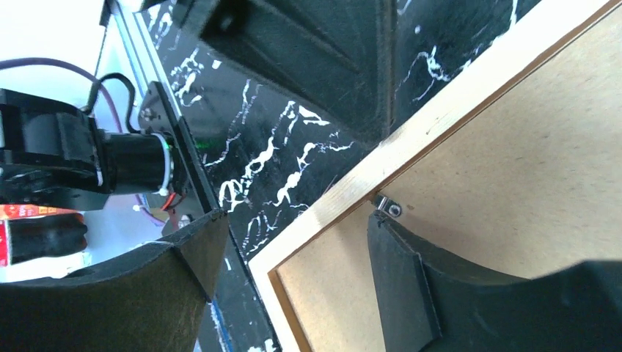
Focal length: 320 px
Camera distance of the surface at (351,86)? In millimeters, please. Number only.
112
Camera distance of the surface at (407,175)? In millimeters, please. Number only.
151
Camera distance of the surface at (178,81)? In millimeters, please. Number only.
333
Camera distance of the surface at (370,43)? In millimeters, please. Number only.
99
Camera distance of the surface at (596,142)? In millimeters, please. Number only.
105
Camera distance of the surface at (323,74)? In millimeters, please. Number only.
111
